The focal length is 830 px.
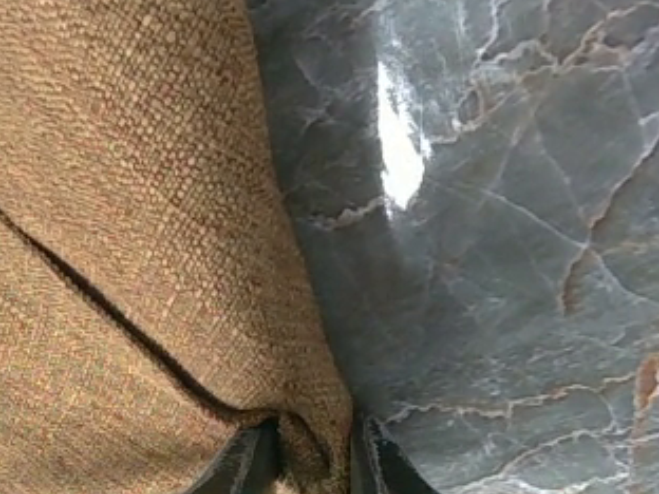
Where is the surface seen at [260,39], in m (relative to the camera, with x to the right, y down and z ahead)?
(-0.010, -0.030, 0.124)

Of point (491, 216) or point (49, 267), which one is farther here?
point (49, 267)

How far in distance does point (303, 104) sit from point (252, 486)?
0.06 m

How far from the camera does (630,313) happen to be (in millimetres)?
120

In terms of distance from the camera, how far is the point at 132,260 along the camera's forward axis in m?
0.14

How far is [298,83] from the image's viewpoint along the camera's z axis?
12.5 cm

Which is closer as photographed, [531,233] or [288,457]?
[531,233]

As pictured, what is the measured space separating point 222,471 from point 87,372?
0.05 m

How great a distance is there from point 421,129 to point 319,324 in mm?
38

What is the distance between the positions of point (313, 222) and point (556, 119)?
4.2 centimetres

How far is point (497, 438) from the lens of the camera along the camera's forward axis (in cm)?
13.9

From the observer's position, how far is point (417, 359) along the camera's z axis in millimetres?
138

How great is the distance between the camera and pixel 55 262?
150mm

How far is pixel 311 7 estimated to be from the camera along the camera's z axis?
0.12 m

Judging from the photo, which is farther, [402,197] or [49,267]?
[49,267]

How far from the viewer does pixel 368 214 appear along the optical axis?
0.13 meters

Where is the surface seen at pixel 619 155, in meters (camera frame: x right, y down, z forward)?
(0.039, -0.012, 0.111)

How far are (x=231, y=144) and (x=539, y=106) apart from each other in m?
0.04

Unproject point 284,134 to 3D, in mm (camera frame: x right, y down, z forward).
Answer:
(-7, -17, 130)

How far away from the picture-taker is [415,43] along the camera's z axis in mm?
116
